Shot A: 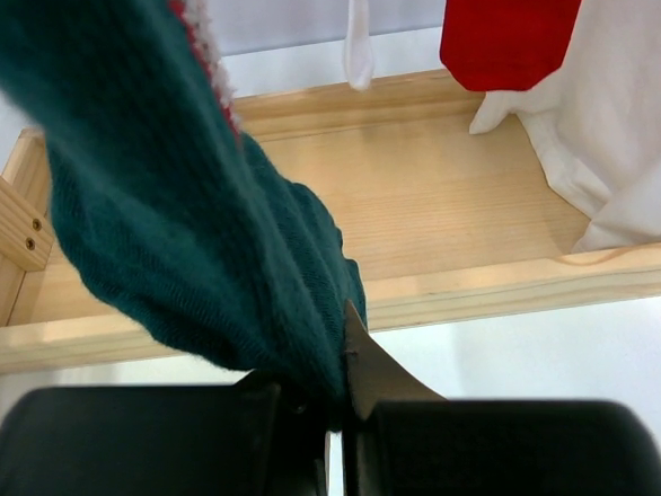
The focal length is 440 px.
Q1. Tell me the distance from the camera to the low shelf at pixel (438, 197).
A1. roughly 39.4 cm

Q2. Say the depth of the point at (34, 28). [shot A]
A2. roughly 6.0 cm

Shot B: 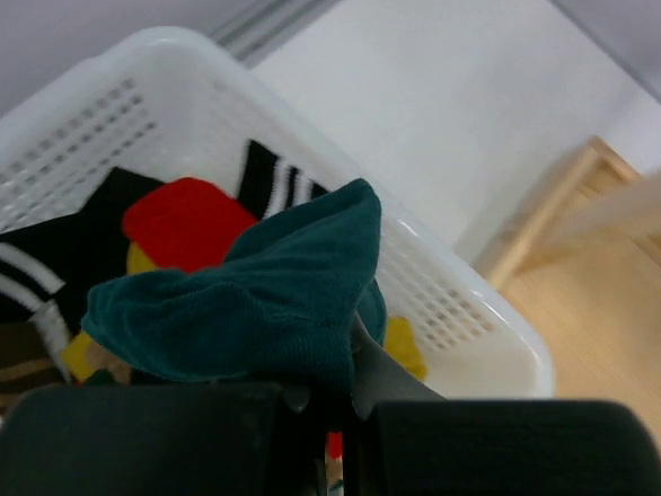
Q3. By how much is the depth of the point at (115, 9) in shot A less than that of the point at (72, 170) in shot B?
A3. 22.3 cm

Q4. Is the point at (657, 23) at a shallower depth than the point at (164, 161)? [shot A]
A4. no

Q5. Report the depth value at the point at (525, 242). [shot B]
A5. roughly 35.3 cm

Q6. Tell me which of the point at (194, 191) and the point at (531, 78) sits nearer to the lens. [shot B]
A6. the point at (194, 191)

